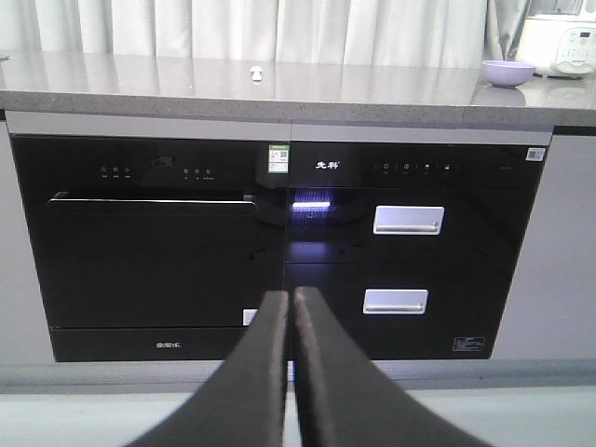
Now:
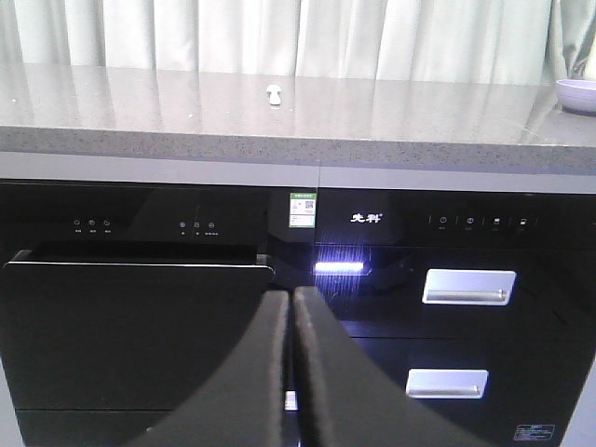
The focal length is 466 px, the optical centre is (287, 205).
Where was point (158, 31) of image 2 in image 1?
[158, 23]
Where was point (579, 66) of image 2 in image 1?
[515, 52]
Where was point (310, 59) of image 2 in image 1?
[287, 47]
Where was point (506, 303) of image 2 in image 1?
[438, 233]
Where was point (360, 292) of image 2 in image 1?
[327, 225]
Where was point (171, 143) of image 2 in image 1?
[178, 106]
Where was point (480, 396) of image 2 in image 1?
[422, 312]
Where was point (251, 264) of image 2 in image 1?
[240, 200]
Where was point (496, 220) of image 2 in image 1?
[427, 165]
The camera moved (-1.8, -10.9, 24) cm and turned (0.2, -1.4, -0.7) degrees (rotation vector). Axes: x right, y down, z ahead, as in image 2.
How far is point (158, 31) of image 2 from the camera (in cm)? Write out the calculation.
In image 1: (158, 23)
Lens distortion: small
Corrected for the turn = (158, 23) rotated by (-0.2, 1.4, 0.7) degrees = (173, 25)
Disparity in x = 173 − 158 = 15 px
Pixels from centre = 173 − 287 = -114 px
Depth = (focal length × move right − pixels from centre × move ahead) ÷ disparity = (466 × (-1.8) − (-114) × 24) ÷ 15 = (-838.8 − (-2736)) ÷ 15 = 1897.2 ÷ 15 = 126.5 cm
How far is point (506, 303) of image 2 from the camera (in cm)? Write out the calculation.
In image 1: (438, 233)
Lens distortion: small
Corrected for the turn = (438, 233) rotated by (-0.2, 1.4, 0.7) degrees = (450, 237)
Disparity in y = 237 − 303 = -66 px
Pixels from centre = 237 − 205 = 32 px
Depth = (focal length × move down − pixels from centre × move ahead) ÷ disparity = (466 × (-10.9) − 32 × 24) ÷ (-66) = (-5079.4 − 768) ÷ (-66) = -5847.4 ÷ (-66) = 88.6 cm
